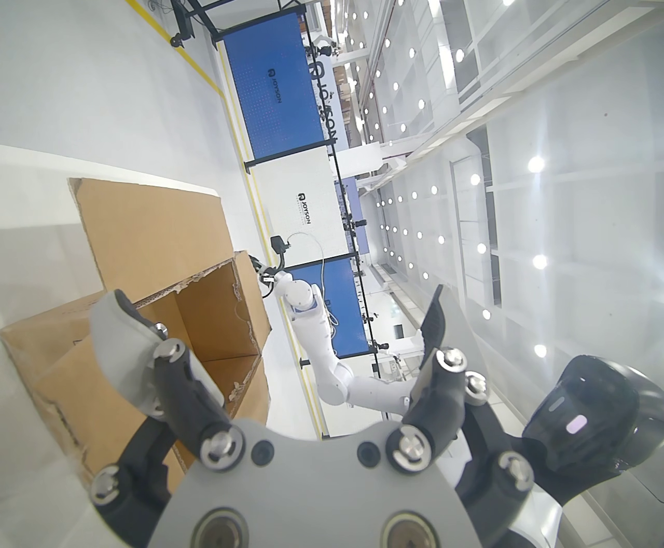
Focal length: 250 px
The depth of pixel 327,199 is 3.07 meters.
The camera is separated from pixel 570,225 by 3.29 meters.
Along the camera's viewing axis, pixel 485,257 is 5.01 meters out.
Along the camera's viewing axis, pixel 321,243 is 3.23 meters out.
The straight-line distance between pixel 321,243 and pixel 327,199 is 0.55 meters.
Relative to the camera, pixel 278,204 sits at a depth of 3.13 meters.
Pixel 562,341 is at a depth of 3.69 meters.
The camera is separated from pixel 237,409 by 0.40 meters.
